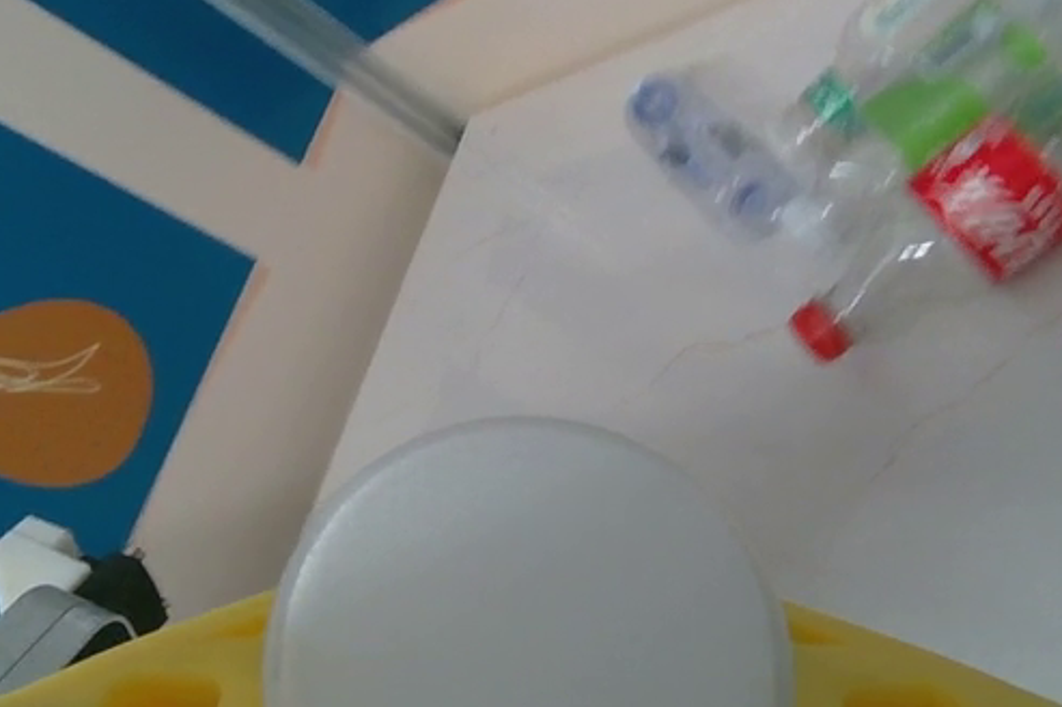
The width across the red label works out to 5.8cm.
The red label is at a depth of 34.8cm.
